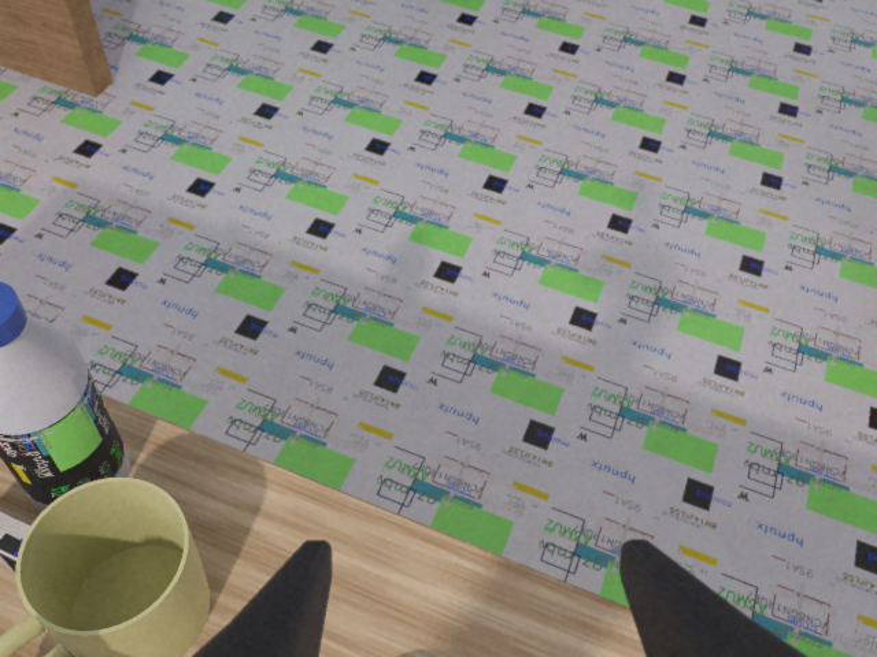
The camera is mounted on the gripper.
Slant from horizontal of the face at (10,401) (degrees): 63
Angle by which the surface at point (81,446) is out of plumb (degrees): 0
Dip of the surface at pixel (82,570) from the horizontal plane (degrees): 87
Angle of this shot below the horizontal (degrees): 52
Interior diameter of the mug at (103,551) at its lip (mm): 72
